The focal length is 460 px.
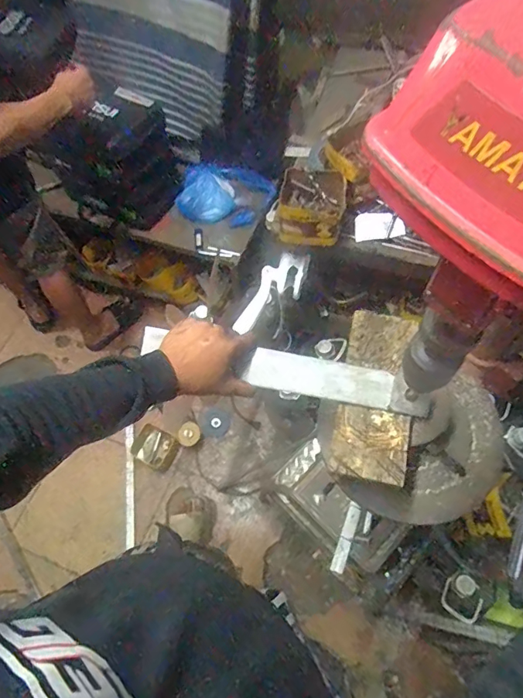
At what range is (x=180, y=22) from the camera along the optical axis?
1301mm

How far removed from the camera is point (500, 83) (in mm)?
203

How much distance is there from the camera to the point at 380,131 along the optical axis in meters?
0.257

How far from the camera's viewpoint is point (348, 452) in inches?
21.99

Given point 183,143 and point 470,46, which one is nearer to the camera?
point 470,46

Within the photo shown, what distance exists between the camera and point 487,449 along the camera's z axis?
62.2 cm

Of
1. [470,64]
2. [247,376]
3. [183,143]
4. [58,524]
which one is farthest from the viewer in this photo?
[58,524]

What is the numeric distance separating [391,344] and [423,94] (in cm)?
42.8

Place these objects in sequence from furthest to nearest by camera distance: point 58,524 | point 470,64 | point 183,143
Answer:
point 58,524 > point 183,143 > point 470,64

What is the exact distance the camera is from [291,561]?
136.6 centimetres

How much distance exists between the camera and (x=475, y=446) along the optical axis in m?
0.624

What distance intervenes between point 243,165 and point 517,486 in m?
1.089

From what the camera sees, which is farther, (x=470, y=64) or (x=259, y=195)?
(x=259, y=195)

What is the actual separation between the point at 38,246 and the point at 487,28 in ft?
5.507

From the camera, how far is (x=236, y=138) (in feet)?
4.425

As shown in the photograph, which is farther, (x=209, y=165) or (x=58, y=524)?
(x=58, y=524)

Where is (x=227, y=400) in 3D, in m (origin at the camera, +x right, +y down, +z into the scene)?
(-0.120, 0.179, 1.607)

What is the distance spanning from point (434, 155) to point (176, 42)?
121.7 cm

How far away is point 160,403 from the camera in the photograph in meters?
0.538

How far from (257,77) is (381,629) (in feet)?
5.280

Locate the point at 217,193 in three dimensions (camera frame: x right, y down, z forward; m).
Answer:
(-0.125, -0.445, 1.320)

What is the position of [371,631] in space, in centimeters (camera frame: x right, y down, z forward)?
(31.1, 79.4, 129.7)

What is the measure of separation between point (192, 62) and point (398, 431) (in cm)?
112.8
